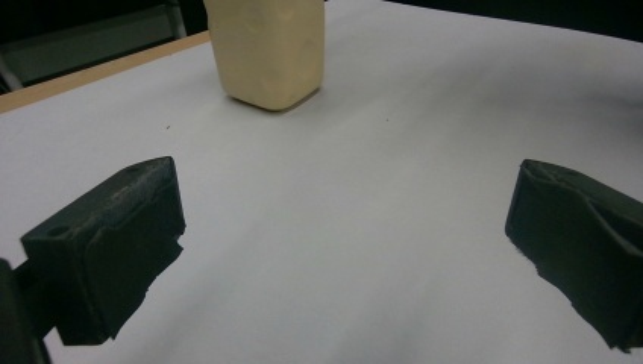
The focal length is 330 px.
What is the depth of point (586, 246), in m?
0.07
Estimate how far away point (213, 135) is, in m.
0.28
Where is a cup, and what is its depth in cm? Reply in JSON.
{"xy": [267, 49], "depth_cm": 26.1}
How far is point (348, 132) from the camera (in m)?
0.28
